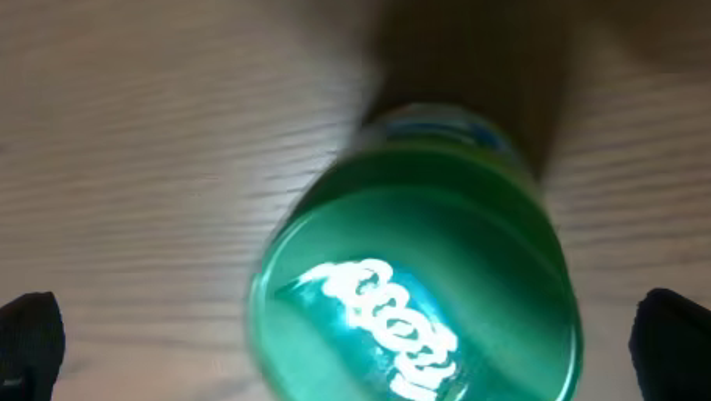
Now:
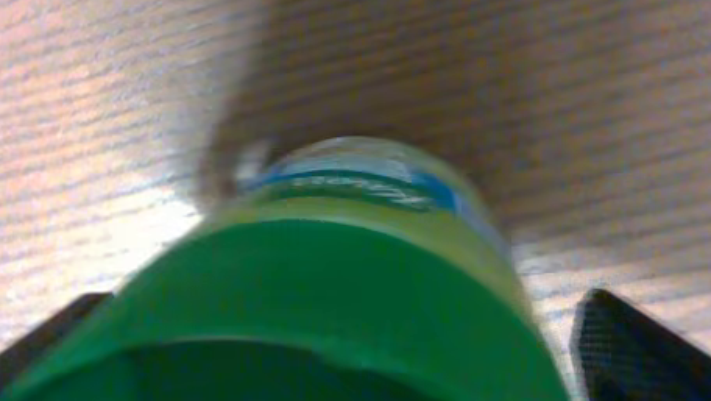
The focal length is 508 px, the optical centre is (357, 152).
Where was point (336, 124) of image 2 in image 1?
[445, 93]
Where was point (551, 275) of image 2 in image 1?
[594, 214]
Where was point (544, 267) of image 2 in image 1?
[590, 208]
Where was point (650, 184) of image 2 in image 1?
[677, 152]
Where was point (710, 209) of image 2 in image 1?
out of view
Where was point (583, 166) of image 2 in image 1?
[627, 135]
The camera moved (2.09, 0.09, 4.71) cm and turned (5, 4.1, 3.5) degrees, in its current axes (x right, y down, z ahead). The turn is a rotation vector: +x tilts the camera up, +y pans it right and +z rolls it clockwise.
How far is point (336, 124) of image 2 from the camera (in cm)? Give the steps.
Same point in image 1: (445, 93)
Lens distortion: small
Corrected for the turn = (445, 93) rotated by (-5, -4.1, -3.5) degrees = (405, 134)
Disparity in x = 405 - 336 = 69 px
Pixels from centre = 405 - 357 = 48 px
Depth = (focal length × move right - pixels from centre × move ahead) / disparity = (508 × 2.09 - 48 × 4.71) / 69 = (1061.72 - 226.08) / 69 = 835.64 / 69 = 12.1 cm
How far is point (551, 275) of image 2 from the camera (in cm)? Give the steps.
Same point in image 1: (594, 214)
Lens distortion: small
Corrected for the turn = (594, 214) rotated by (-5, -4.1, -3.5) degrees = (558, 244)
Disparity in y = 244 - 275 = -31 px
Pixels from centre = 244 - 152 = 92 px
Depth = (focal length × move down - pixels from centre × move ahead) / disparity = (508 × 0.09 - 92 × 4.71) / (-31) = (45.72 - 433.32) / (-31) = -387.6 / (-31) = 12.5 cm
